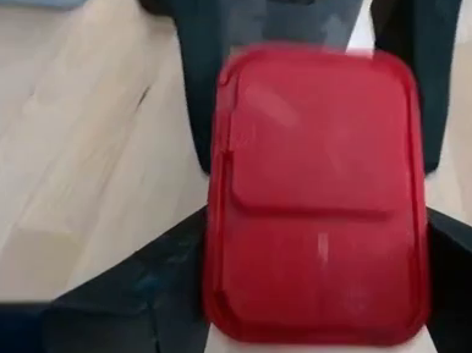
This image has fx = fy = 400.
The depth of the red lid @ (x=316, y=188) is 8.0 cm.
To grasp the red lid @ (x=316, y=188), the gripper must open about 4.4 cm.
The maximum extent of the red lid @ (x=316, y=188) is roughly 6.2 cm.
